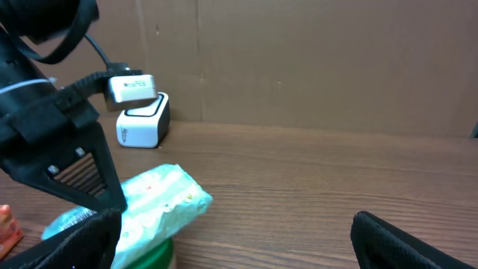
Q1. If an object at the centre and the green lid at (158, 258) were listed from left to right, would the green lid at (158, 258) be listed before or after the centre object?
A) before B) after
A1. A

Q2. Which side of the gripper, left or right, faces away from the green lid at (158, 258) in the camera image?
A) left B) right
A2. B

